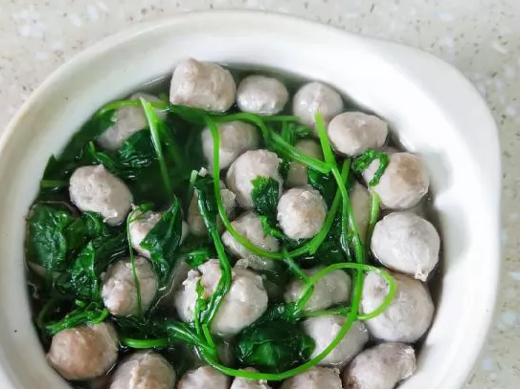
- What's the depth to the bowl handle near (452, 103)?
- Around 0.428 m
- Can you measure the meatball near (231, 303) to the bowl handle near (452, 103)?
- Around 0.121 m
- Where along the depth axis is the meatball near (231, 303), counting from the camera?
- Around 0.440 m
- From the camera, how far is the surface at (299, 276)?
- Around 0.455 m
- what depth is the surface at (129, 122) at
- Around 0.460 m
